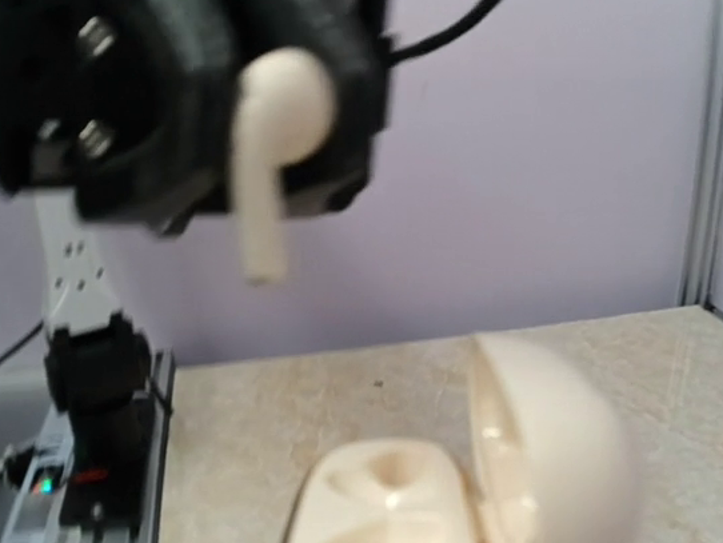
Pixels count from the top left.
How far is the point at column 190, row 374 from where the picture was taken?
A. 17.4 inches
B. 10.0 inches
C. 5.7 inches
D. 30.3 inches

D

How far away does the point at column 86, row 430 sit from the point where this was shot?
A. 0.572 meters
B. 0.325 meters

A

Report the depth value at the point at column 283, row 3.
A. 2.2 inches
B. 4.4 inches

B

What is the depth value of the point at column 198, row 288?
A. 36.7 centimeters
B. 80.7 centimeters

B

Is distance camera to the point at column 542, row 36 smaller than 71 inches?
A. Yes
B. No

A

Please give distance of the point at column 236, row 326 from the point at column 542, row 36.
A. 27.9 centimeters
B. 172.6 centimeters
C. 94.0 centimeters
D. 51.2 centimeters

D

